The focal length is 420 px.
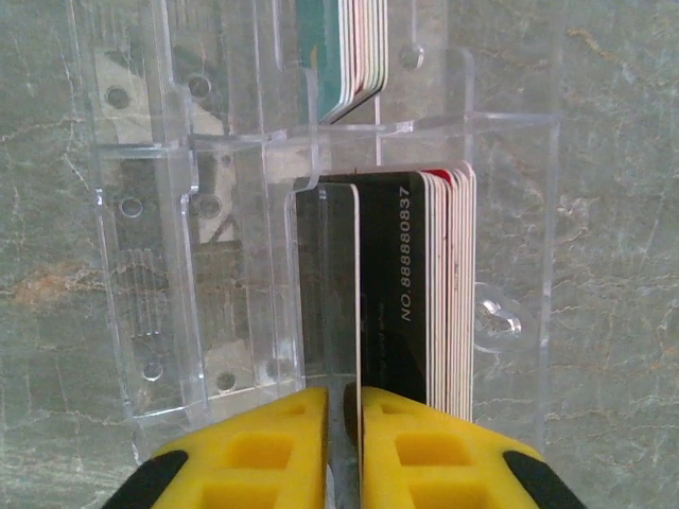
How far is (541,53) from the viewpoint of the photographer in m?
0.206

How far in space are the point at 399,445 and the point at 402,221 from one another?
41mm

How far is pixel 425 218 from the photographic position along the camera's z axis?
0.078 metres

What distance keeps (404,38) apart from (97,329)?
16.8 cm

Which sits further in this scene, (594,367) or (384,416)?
(594,367)

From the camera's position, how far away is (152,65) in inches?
5.60

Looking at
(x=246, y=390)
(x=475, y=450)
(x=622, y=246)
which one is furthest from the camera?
(x=622, y=246)

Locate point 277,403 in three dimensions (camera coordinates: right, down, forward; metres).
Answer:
(-0.013, 0.030, 0.081)

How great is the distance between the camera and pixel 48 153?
13.5 cm

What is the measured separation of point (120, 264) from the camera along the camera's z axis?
148mm

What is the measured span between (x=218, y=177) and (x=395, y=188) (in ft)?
0.311

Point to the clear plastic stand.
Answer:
(212, 212)

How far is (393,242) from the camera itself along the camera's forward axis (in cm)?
8.4

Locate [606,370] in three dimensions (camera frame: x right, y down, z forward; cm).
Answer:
(16.8, 7.7, 26.3)

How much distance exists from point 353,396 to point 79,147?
12.3cm

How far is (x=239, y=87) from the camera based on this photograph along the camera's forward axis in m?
0.154

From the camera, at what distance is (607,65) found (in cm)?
22.4

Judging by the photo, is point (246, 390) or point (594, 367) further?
point (594, 367)
